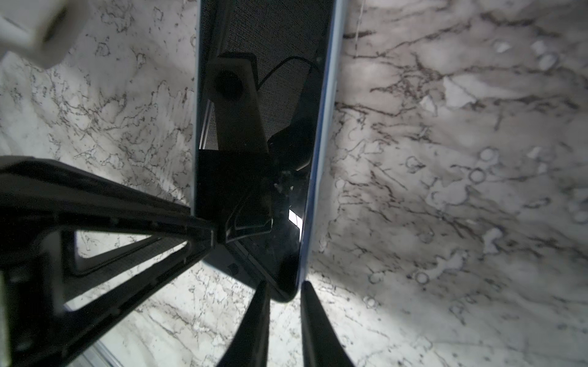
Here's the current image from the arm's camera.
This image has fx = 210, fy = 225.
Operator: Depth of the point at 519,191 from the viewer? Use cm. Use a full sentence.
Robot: The point at 519,191 appears at a camera distance of 7.7 centimetres.
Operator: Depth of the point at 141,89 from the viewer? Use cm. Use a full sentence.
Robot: The point at 141,89 appears at a camera distance of 13.8 centimetres.
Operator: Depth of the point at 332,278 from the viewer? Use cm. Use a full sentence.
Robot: The point at 332,278 appears at a camera distance of 10.9 centimetres.
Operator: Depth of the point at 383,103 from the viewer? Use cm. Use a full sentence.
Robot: The point at 383,103 appears at a camera distance of 8.9 centimetres.
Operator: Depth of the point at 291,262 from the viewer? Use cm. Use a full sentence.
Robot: The point at 291,262 appears at a camera distance of 11.2 centimetres.
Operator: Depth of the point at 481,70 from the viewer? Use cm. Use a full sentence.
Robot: The point at 481,70 appears at a camera distance of 7.6 centimetres.
